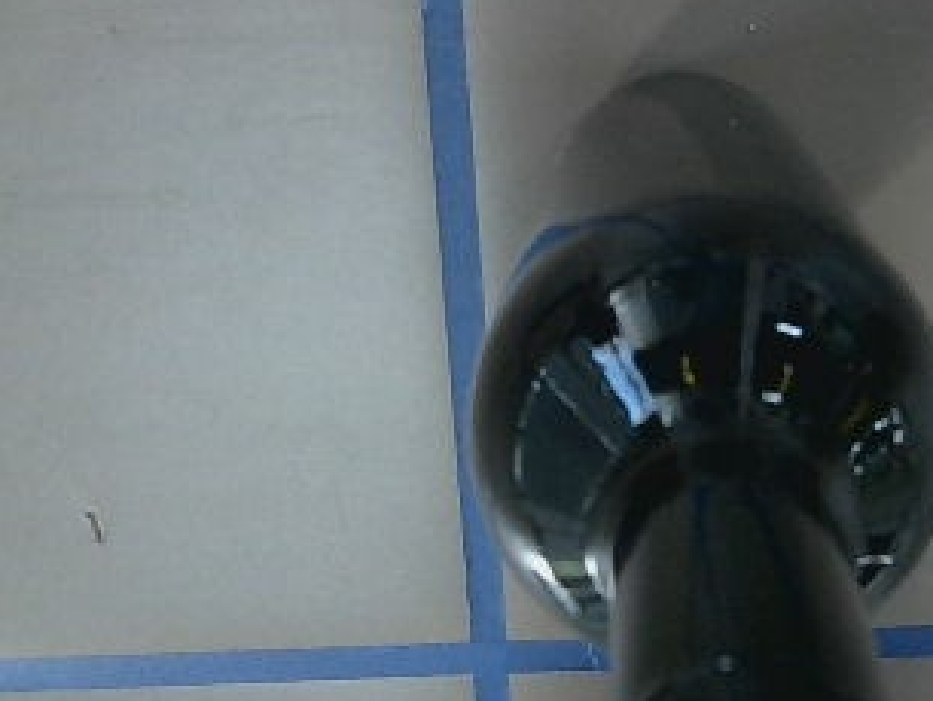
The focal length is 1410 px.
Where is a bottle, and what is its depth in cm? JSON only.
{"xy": [711, 403], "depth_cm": 18.5}
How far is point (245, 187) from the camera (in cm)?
34.9
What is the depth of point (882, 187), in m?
0.350
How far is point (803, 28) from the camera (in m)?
0.338
